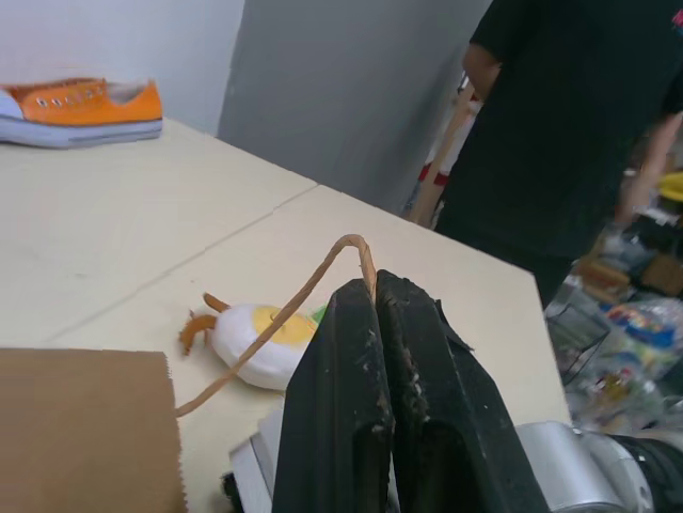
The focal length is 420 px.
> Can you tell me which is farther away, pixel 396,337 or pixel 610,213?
pixel 610,213
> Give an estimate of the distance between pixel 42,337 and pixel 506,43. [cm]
95.0 cm
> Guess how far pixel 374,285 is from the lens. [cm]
9.1 cm
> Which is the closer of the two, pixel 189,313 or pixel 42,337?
pixel 42,337
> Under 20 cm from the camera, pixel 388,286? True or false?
true
